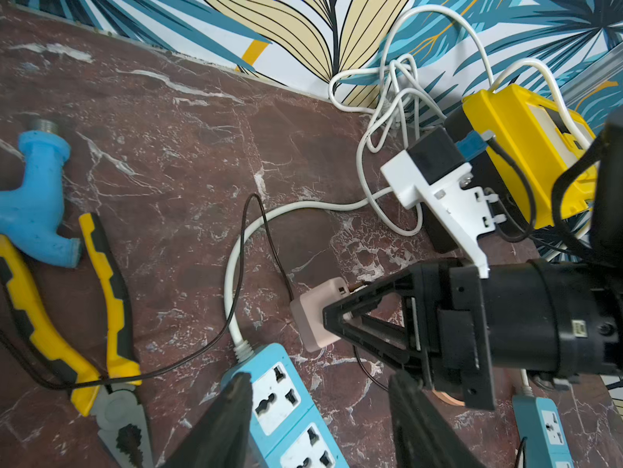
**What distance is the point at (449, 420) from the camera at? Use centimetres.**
About 30.0 centimetres

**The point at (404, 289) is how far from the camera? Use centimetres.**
About 17.2 centimetres

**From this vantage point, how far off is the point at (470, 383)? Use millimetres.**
About 140 millimetres

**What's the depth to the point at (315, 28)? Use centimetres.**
About 36.1 centimetres

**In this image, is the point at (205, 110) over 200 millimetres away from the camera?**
Yes

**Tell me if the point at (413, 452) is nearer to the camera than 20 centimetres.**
Yes

